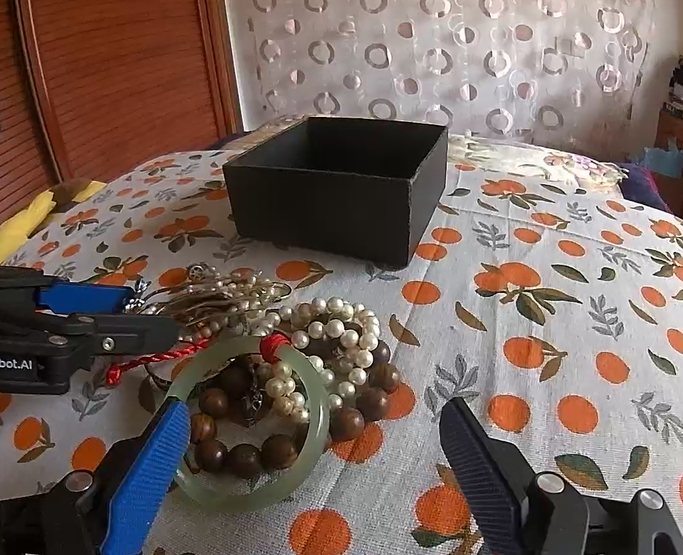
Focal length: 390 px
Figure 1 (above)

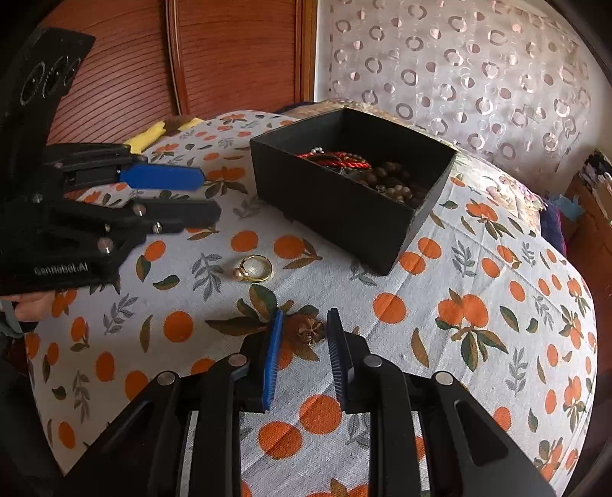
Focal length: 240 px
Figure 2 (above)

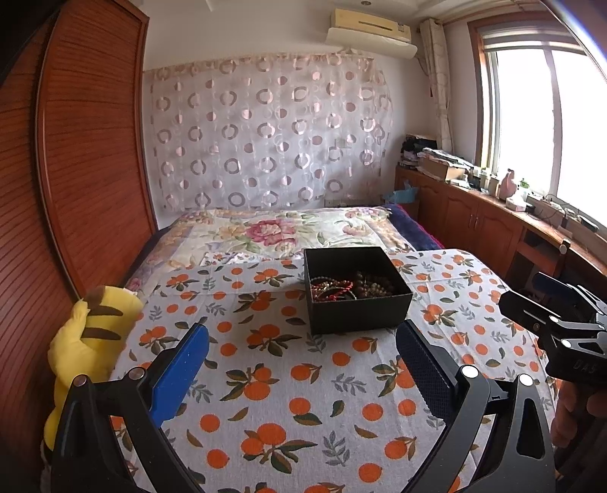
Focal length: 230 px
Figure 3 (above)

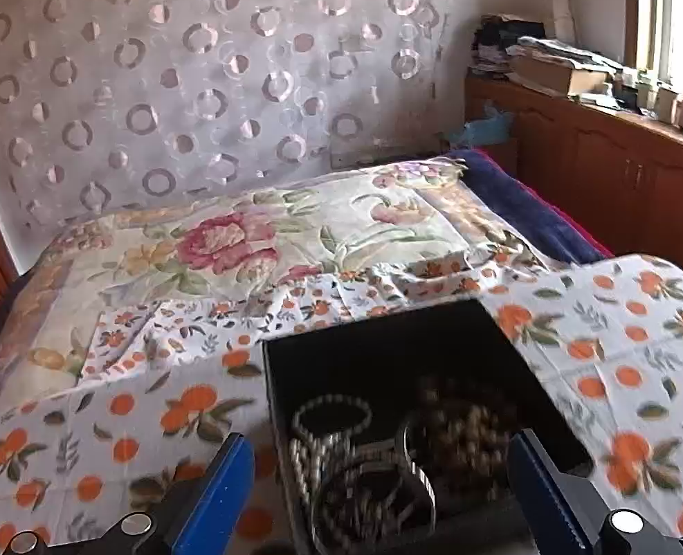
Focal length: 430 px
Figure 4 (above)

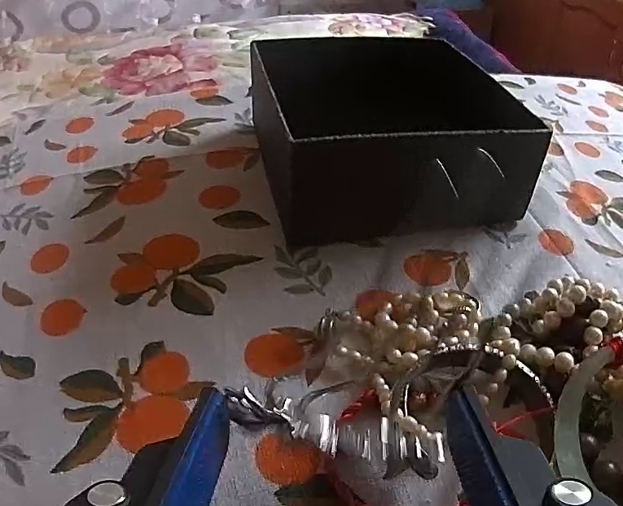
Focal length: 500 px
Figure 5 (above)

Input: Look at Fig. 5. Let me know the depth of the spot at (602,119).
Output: 36.8 cm
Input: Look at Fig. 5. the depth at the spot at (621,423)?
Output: 16.3 cm
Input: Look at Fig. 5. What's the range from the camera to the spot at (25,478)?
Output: 14.2 cm
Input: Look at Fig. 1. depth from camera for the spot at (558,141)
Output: 179.6 cm
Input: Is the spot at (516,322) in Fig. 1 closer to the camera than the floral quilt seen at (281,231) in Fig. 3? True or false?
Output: true
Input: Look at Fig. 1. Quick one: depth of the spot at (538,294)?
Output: 20.8 cm
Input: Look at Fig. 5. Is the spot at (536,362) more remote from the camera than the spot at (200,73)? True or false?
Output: false
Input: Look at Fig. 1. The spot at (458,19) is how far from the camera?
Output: 161.7 cm
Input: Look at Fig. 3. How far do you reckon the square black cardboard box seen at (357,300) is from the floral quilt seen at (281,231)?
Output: 99.3 cm
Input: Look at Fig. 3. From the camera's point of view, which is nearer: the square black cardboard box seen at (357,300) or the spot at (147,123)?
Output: the square black cardboard box seen at (357,300)
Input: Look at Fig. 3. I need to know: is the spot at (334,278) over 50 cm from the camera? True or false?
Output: false
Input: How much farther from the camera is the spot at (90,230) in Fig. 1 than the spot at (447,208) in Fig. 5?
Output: 9.0 cm
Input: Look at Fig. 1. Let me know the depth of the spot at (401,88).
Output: 195.0 cm
